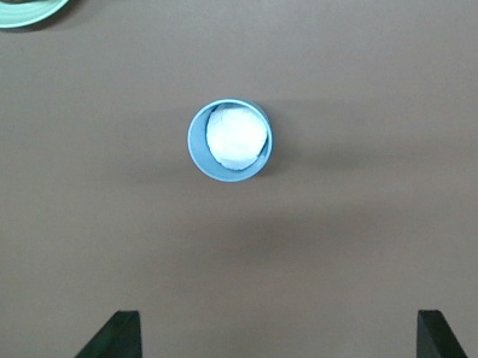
The TCP must translate sideways to align with the grey-blue cup, by 11.1 cm left.
